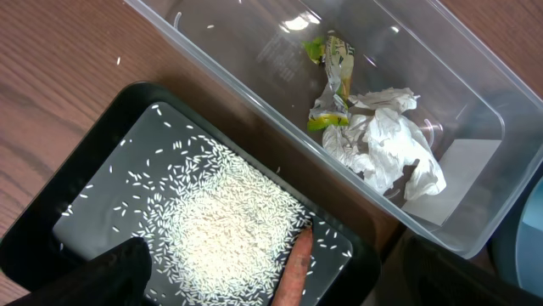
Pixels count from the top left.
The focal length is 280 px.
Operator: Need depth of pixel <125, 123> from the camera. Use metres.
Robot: 0.245 metres.
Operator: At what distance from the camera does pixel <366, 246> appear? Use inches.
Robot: 10.4 inches.
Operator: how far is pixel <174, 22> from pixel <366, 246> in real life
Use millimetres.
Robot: 279 millimetres.
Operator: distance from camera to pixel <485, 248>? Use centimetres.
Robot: 30.2 centimetres.
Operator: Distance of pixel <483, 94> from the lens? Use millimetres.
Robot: 221 millimetres.
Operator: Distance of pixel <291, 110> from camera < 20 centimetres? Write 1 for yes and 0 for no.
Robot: 0
